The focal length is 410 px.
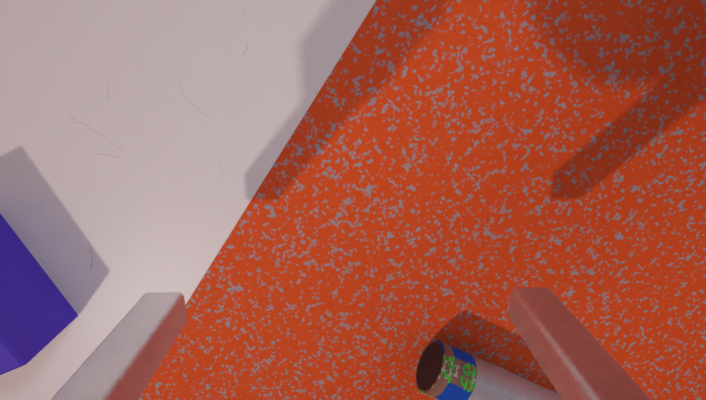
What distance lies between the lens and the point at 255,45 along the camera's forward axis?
133mm

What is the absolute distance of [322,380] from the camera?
17.6 centimetres

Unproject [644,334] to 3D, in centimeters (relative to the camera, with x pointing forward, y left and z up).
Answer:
(17.0, -12.1, -5.6)

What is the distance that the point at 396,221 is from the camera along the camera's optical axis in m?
0.15

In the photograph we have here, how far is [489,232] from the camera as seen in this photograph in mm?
155

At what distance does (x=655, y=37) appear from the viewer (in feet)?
0.44

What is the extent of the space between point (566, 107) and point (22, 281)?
7.92 inches

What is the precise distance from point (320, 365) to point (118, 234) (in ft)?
0.31

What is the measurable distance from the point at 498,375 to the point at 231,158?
13.0 cm

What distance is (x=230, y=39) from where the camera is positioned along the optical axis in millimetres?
133

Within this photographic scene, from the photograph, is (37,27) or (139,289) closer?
(37,27)

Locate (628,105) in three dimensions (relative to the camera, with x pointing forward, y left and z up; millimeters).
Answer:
(141, -95, 32)

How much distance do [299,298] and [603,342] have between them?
0.13 metres

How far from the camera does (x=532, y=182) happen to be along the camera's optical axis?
0.15m

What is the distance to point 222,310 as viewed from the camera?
0.17 meters

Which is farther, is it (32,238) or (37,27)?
(32,238)
